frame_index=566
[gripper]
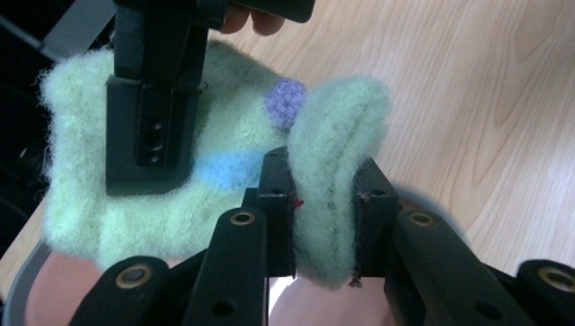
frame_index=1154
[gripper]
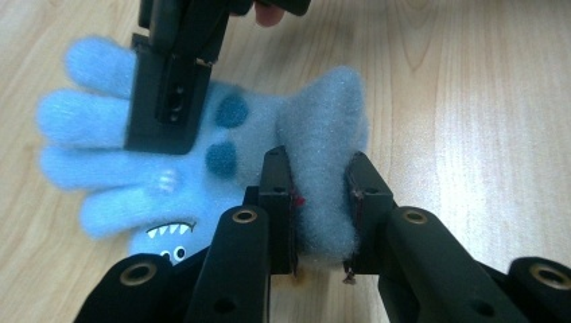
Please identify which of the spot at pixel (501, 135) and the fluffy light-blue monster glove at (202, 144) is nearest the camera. The fluffy light-blue monster glove at (202, 144)
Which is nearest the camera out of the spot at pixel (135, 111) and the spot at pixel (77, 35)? The spot at pixel (135, 111)
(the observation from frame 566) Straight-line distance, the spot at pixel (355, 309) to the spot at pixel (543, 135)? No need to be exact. 7 inches
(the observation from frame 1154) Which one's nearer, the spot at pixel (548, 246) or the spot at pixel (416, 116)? The spot at pixel (548, 246)
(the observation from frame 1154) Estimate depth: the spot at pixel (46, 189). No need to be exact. 7 inches
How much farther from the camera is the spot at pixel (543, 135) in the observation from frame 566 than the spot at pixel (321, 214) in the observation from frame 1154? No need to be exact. 5 inches
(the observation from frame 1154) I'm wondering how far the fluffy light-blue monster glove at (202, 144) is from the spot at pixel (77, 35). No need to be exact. 8 inches
